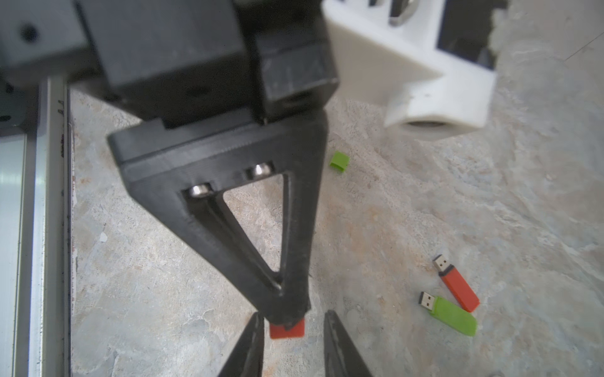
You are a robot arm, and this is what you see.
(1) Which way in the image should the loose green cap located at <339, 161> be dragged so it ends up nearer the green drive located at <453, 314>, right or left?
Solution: right
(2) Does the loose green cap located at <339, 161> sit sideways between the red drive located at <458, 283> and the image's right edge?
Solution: no
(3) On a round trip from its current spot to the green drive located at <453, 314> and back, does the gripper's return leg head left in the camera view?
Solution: yes
